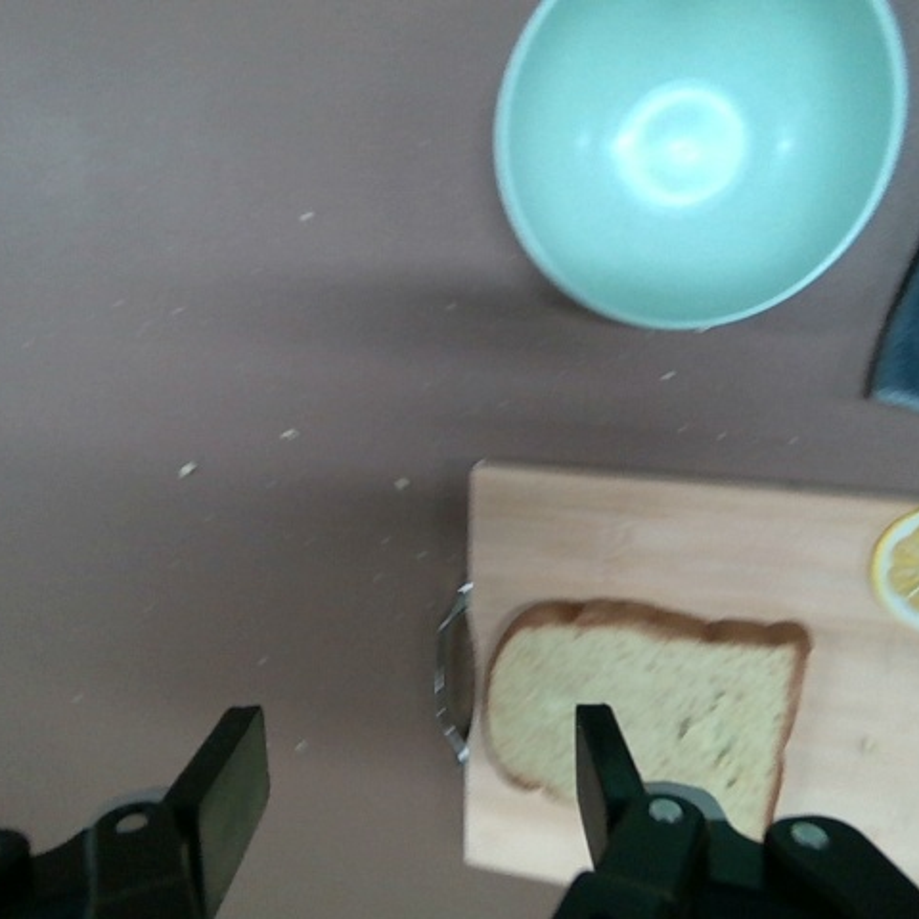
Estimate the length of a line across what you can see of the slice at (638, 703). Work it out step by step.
Physical size ≈ 13.9 cm
Edge pixels: (488, 674), (787, 732)
Apparent size = √((787 − 488)² + (732 − 674)²) = 305 px
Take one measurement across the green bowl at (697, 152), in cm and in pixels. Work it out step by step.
Physical size ≈ 13.2 cm
Edge pixels: (496, 164), (893, 164)
Apparent size = 893 − 496 = 397 px
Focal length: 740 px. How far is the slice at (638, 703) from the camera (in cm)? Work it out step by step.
Distance from the camera = focal length × physical size / apparent size = 740 × 13.9 / 305 = 33.7 cm
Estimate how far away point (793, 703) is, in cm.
32.9
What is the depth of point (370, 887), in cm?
45.8
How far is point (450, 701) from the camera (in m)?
0.40
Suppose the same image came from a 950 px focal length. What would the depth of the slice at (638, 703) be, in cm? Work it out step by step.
Distance from the camera = focal length × physical size / apparent size = 950 × 13.9 / 305 = 43.3 cm
